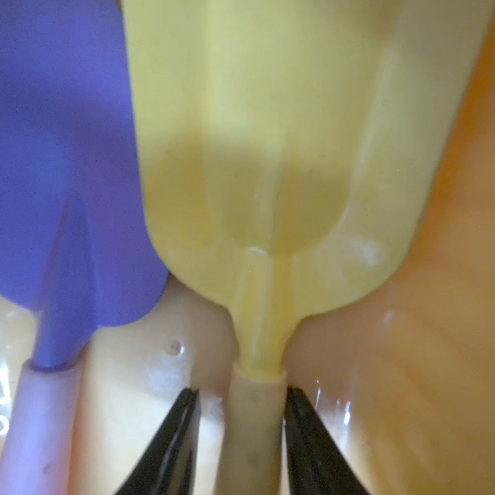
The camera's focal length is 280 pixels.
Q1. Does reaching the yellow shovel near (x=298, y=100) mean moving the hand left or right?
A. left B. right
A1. B

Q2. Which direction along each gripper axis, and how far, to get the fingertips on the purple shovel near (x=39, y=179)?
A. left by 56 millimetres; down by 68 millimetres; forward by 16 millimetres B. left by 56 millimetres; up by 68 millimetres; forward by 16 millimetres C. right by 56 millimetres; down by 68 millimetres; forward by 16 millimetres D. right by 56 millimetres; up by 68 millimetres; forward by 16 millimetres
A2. B

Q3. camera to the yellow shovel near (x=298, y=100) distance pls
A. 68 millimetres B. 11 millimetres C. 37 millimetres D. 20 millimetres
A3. A

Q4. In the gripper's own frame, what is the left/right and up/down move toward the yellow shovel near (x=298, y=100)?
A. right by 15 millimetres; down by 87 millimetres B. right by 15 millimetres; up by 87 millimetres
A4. B

